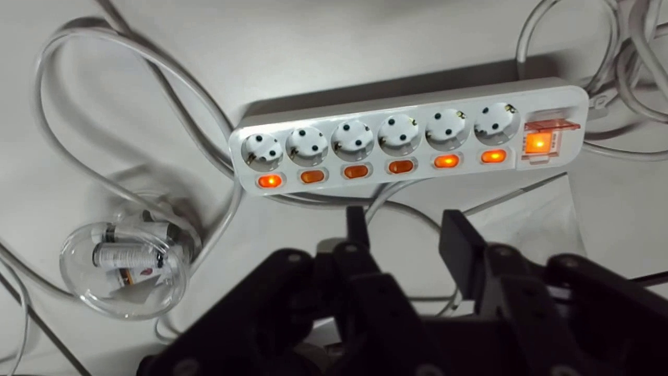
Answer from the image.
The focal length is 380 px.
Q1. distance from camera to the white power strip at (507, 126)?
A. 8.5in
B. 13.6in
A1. B

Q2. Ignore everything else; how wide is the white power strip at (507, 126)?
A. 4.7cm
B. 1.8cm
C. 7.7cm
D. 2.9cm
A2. C

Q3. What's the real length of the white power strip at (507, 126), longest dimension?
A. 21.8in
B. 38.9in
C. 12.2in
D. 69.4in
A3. C

